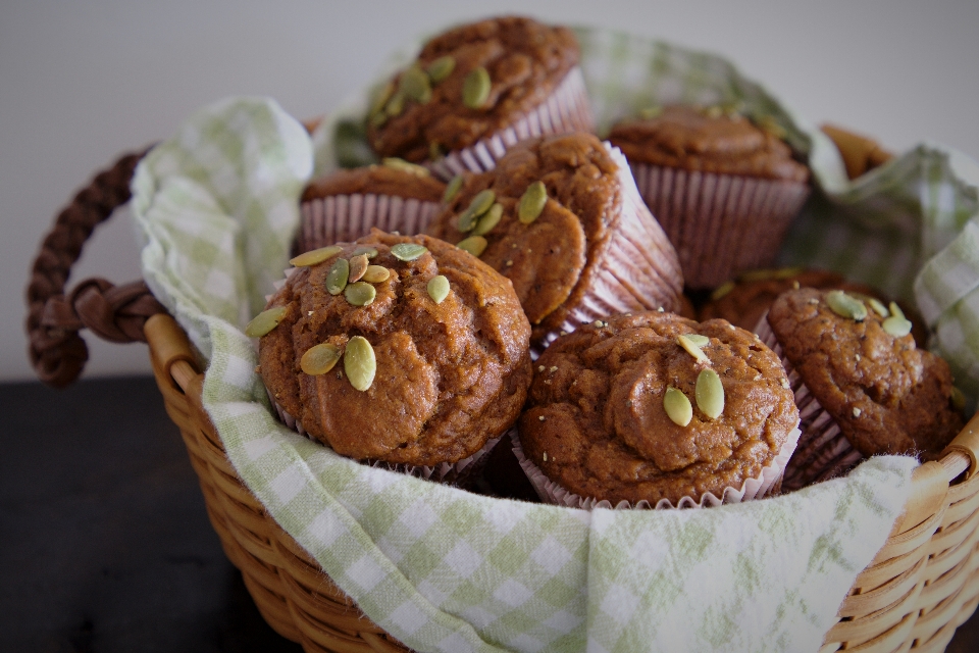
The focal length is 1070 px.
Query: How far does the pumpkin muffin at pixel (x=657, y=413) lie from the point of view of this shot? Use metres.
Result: 0.269 m
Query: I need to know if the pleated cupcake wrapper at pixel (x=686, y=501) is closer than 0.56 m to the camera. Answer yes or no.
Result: yes
